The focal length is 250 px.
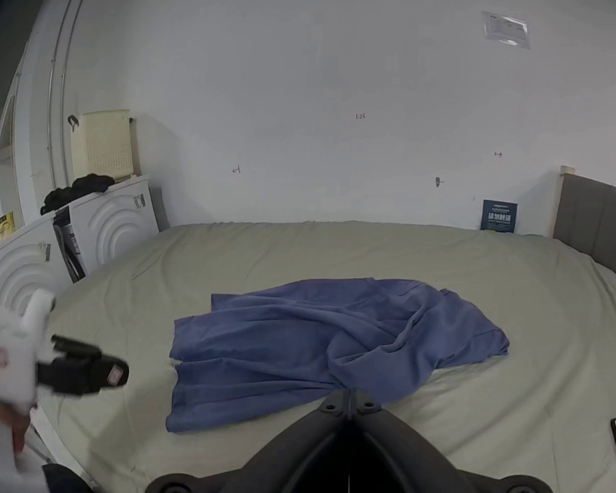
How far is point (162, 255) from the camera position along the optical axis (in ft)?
3.024

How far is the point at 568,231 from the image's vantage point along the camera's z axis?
633mm

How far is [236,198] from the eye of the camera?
1342mm

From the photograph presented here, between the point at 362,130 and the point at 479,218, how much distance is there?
2.157 feet

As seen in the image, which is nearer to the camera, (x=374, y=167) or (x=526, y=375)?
(x=526, y=375)

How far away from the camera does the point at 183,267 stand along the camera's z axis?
2.553 feet

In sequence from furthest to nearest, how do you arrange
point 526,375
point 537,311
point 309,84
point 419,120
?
point 309,84
point 419,120
point 537,311
point 526,375

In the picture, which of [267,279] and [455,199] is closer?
[267,279]

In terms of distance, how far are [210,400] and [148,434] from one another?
11.4cm

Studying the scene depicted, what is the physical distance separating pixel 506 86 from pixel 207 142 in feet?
4.852

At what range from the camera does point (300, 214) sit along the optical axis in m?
1.253

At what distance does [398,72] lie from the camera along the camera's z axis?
885mm

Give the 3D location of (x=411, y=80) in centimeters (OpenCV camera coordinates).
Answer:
(39.9, -72.7, 87.7)

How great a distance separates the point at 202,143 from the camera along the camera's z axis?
1.291 meters

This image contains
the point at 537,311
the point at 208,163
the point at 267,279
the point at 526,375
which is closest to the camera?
the point at 526,375

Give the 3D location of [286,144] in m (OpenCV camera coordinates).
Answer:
(-0.114, -0.485, 1.155)

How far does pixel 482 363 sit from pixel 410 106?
1016mm

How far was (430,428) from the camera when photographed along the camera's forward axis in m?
0.224

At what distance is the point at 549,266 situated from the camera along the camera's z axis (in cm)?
51.3

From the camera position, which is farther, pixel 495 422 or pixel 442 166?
pixel 442 166

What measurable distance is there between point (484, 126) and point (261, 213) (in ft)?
3.751

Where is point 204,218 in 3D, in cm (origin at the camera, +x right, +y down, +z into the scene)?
(-62.2, -17.7, 145.7)

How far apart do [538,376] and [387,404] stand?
251mm
